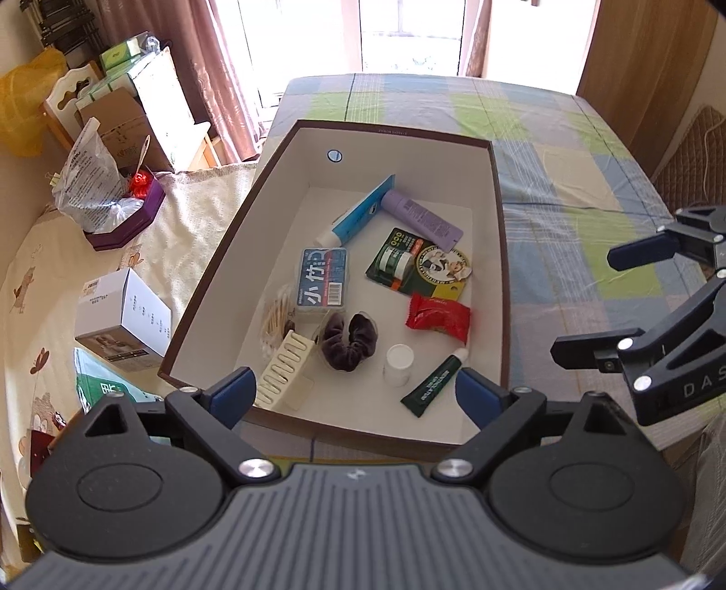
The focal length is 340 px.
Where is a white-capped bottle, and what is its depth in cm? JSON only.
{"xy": [397, 363], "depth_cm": 29.0}
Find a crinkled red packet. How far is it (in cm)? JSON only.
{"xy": [438, 311], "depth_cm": 33.3}
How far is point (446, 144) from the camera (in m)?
0.373
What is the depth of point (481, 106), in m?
0.615
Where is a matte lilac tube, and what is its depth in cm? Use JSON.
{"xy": [422, 220], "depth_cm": 41.8}
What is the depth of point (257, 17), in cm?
134.2
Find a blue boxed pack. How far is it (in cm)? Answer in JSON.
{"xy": [323, 284], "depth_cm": 35.8}
